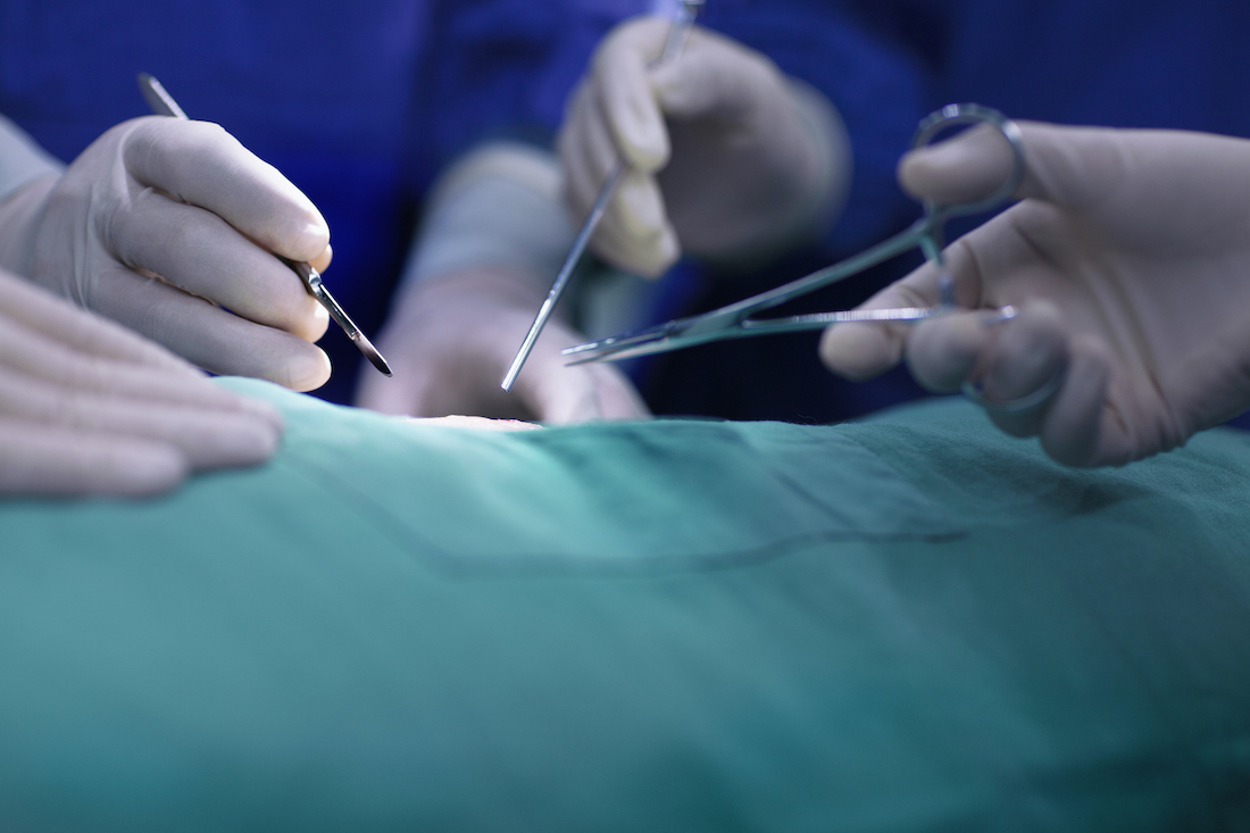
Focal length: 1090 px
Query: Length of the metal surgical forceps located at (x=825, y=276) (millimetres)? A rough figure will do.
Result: 143
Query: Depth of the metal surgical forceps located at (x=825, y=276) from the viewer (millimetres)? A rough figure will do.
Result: 317
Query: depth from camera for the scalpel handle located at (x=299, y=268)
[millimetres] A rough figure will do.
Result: 371
